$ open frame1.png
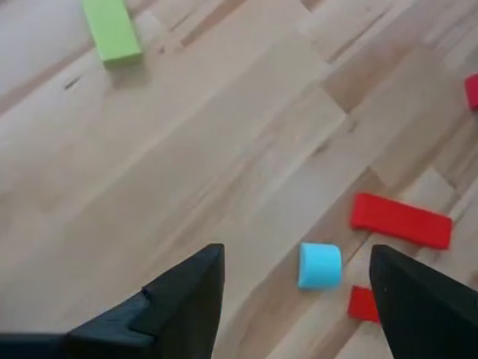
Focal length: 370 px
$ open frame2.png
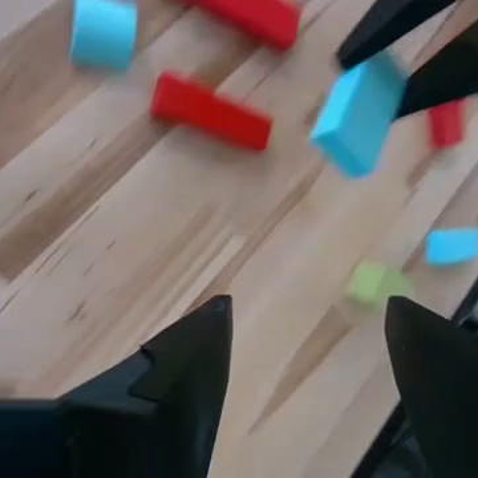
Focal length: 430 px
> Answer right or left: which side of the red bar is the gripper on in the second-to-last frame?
left
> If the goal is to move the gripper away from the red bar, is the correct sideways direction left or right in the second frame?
left
